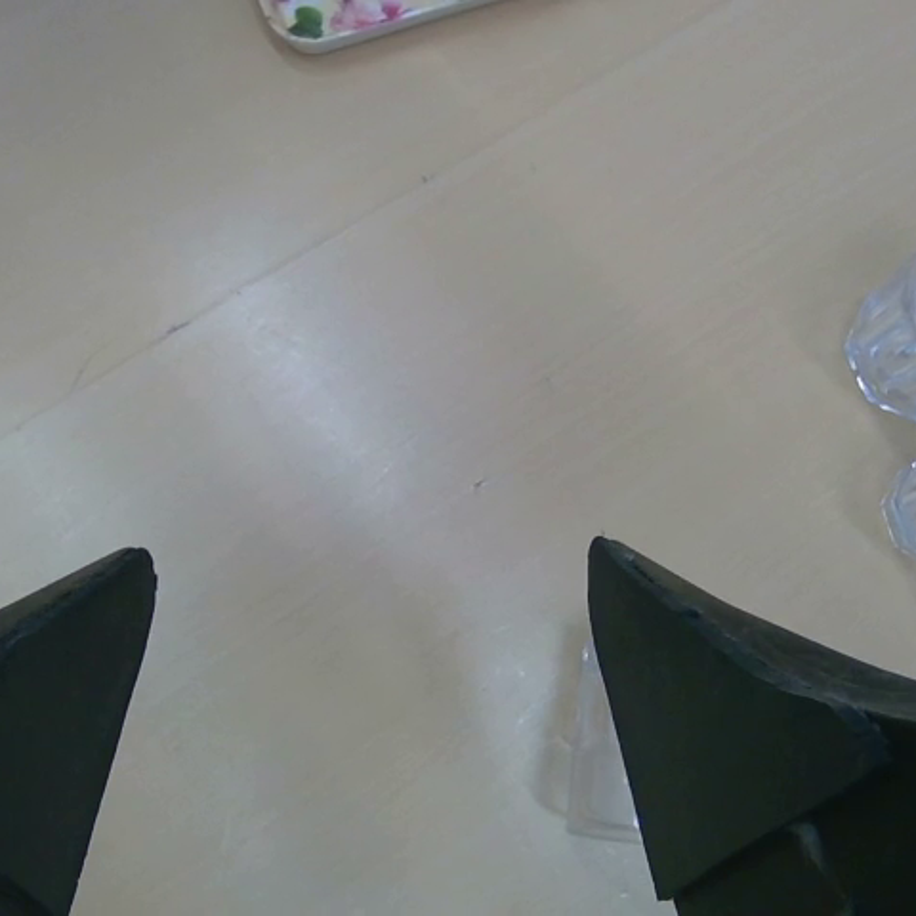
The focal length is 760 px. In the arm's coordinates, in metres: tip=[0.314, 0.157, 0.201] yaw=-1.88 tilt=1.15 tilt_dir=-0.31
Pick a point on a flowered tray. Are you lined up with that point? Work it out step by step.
Flowered tray: pixel (317, 27)
Where the gripper would land if lowered straight down: (382, 625)
Error right in the picture ≈ -0.031 m
Error up in the picture ≈ 0.298 m
Picture right, in the arm's axes = (cos(yaw), sin(yaw)) = (cos(-1.88), sin(-1.88)) = (-0.304, -0.953)
Picture up, in the arm's axes = (-sin(yaw), cos(yaw)) = (0.953, -0.304)
Move = error right × picture right + error up × picture up = -0.031 × (-0.304, -0.953) + 0.298 × (0.953, -0.304) = (0.293, -0.061) m
Target = tip + move = (0.314, 0.157) + (0.293, -0.061) = (0.607, 0.096) m
Distance to move = √(0.293² + (-0.061)²) = 0.299 m
Lined up (within 0.02 m)? 0.299 ≥ 0.02, so no
